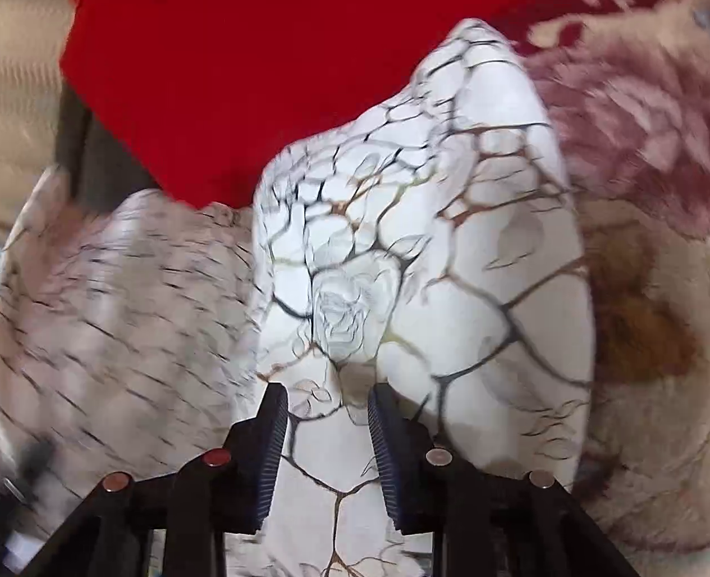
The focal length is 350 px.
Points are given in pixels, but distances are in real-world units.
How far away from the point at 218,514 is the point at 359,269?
115mm

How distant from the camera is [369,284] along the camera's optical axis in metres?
0.147

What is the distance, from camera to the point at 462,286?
111mm

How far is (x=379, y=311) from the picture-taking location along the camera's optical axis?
13.8 centimetres

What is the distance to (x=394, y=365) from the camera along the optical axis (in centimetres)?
12.4

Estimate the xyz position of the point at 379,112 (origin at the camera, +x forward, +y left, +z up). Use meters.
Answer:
(0.194, -0.017, 0.109)

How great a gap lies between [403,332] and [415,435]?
4.4cm

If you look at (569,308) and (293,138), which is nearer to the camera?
(569,308)

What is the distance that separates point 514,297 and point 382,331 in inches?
2.13

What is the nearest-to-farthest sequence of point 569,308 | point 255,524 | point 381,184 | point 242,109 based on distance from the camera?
point 255,524 → point 569,308 → point 381,184 → point 242,109

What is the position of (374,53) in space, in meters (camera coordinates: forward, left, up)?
(0.241, -0.021, 0.197)

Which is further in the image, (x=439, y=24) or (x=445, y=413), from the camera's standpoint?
(x=439, y=24)

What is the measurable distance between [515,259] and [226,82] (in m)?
0.343

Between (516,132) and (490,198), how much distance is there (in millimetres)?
32

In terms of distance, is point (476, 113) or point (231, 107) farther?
point (231, 107)

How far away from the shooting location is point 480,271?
10.8 cm

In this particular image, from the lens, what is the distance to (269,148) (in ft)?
1.079

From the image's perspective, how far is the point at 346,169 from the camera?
18.3 cm

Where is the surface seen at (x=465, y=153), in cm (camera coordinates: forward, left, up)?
(12.7, -4.5, 5.4)

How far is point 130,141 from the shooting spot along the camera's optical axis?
378mm

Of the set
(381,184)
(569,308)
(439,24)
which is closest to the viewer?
(569,308)

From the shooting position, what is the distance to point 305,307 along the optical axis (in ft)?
0.569

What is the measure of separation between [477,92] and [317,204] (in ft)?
0.342
